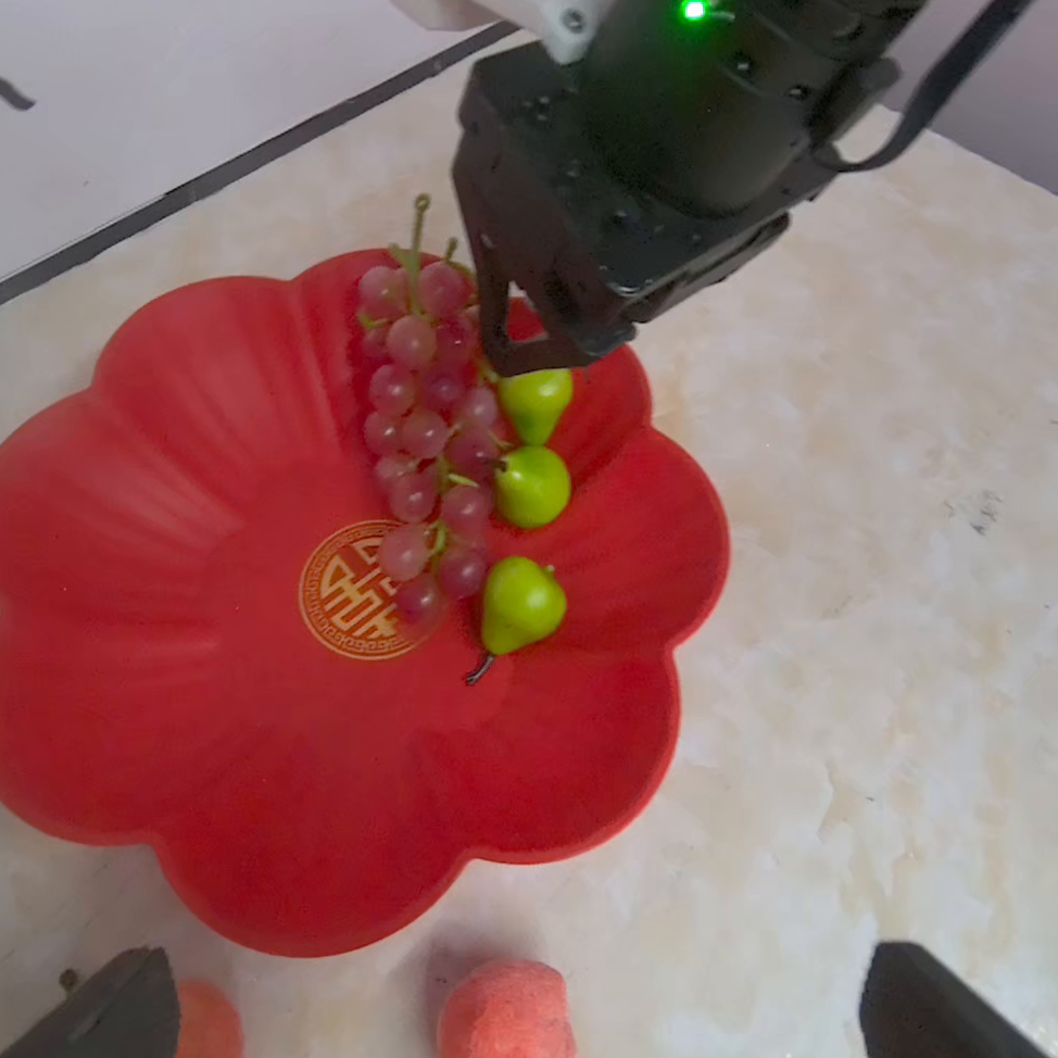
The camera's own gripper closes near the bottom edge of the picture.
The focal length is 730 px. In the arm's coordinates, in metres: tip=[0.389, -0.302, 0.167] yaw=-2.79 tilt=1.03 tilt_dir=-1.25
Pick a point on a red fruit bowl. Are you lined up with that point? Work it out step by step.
Red fruit bowl: at (214, 709)
Going straight down, the gripper lands at: (484, 1033)
Offset right in the picture: about -0.096 m
Offset up in the picture: about 0.095 m
Picture right, in the arm's axes = (cos(yaw), sin(yaw)) = (cos(-2.79), sin(-2.79)) = (-0.939, -0.344)
Picture up, in the arm's axes = (-sin(yaw), cos(yaw)) = (0.344, -0.939)
Move = offset right * picture right + offset up * picture up = -0.096 * (-0.939, -0.344) + 0.095 * (0.344, -0.939) = (0.123, -0.056) m
New position = tip + move = (0.389, -0.302) + (0.123, -0.056) = (0.512, -0.358) m
Distance to move = sqrt(0.123^2 + (-0.056)^2) = 0.135 m
Lined up (within 0.02 m)? 0.135 >= 0.02, so no
